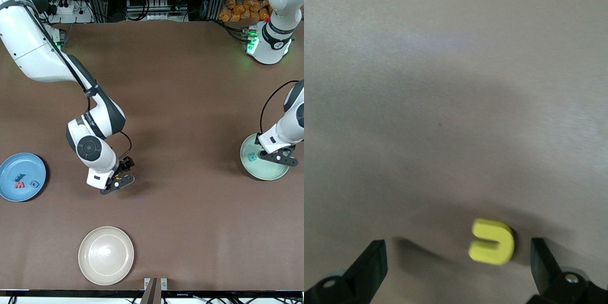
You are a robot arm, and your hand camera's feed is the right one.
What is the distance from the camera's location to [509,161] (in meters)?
0.139

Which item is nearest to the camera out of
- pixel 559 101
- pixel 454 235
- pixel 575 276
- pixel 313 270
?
pixel 575 276

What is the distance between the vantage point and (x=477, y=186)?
0.144 metres

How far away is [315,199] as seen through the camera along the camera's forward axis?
163mm

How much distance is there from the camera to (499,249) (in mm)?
139

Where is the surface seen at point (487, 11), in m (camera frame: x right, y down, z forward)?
(0.017, -0.075, 0.130)

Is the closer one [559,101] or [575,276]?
[575,276]

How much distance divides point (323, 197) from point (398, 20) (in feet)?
0.385

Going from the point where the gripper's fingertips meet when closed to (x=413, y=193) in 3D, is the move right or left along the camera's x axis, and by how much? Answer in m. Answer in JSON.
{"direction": "left", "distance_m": 0.028}

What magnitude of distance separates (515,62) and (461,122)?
44mm

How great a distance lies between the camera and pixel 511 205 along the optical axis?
142 mm

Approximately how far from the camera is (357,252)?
0.163m

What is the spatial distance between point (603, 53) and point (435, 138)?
3.99 inches

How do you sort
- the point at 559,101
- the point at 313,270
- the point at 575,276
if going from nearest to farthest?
the point at 575,276 < the point at 559,101 < the point at 313,270

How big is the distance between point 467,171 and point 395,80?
0.220 ft

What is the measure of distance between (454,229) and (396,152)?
58mm

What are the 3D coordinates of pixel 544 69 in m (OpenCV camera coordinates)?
(0.048, -0.045, 0.129)

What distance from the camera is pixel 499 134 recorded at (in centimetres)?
13.8

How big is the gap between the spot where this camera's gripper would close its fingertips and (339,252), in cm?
7.9

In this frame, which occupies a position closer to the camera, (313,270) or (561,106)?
(561,106)

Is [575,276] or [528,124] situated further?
[528,124]

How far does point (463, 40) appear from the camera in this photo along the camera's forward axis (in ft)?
0.441

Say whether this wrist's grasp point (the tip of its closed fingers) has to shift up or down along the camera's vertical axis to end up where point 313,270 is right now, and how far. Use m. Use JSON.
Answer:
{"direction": "down", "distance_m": 0.019}

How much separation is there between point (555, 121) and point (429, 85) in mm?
73

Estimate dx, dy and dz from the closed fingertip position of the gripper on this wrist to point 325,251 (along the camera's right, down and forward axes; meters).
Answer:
(-0.088, 0.005, 0.004)

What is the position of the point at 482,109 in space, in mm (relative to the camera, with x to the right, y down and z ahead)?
(15, -24, 137)

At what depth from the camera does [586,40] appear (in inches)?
4.84
